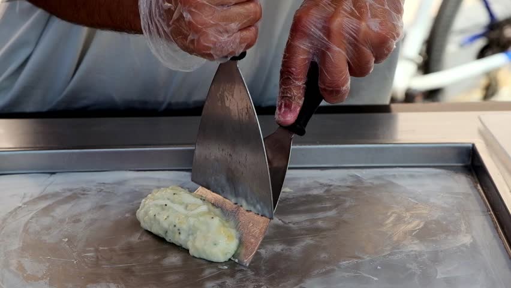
Q: Could you estimate how far the metal spatula near <233, 144> is from the camera in m?
A: 0.597 metres
Q: Estimate depth: the black knife handle near <308, 101>. Report lengths in m.
A: 0.599 metres
Q: What's the depth to the point at <95, 239> in m?
A: 0.614 metres
Q: Distance of the point at <355, 166> from the lens in m?
A: 0.695 metres
Q: whether the point at <399, 172> is farther from the viewer than the point at <249, 174>
A: Yes
Q: The black knife handle near <308, 101> from the metal spatula near <233, 144>, distance in m?
A: 0.067 metres
